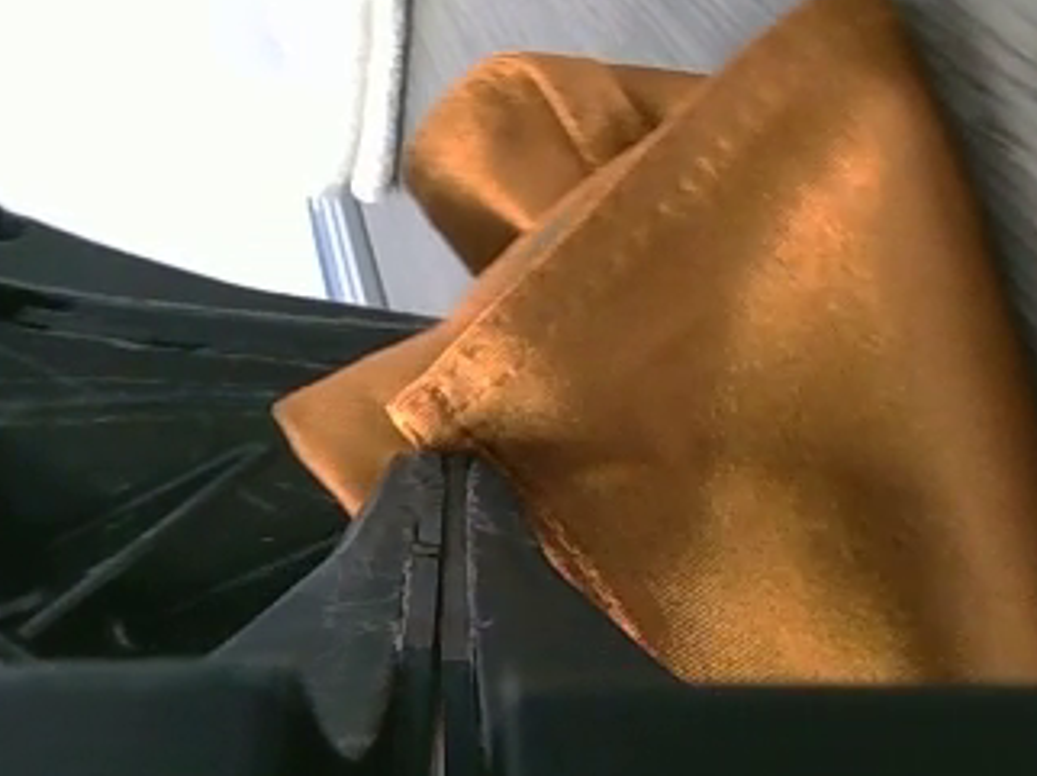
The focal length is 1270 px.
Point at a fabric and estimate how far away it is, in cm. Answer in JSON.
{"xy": [735, 359], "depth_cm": 13.3}
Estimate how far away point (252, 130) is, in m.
0.78
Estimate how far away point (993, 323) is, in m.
0.12
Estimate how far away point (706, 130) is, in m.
0.13
